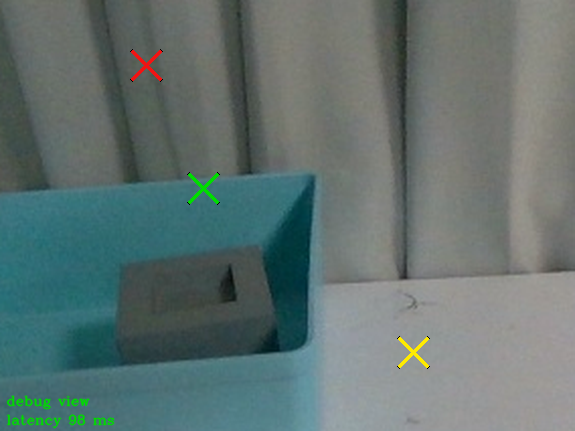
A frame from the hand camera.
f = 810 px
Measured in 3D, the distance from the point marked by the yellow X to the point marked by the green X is 7.6 inches.
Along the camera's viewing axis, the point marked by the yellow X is 21.8 inches out.
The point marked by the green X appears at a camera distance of 23.7 inches.
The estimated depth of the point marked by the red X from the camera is 22.7 inches.
